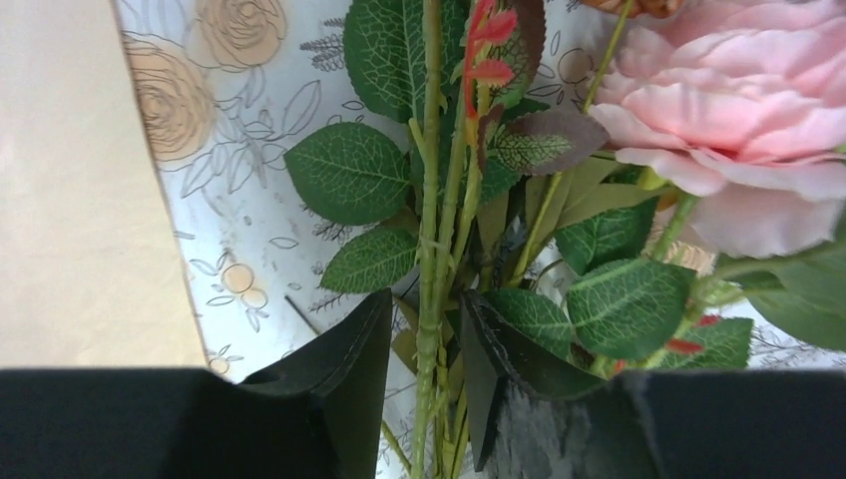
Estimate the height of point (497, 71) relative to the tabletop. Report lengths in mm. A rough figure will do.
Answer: 37 mm.
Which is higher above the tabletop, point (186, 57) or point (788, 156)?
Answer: Point (788, 156).
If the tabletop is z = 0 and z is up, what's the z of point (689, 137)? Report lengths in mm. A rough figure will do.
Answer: 43 mm.
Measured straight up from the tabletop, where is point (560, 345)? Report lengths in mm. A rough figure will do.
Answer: 30 mm.
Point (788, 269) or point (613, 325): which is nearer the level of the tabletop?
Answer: Point (613, 325).
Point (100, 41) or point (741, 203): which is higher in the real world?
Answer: Point (741, 203).
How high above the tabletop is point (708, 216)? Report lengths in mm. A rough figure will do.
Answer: 42 mm.
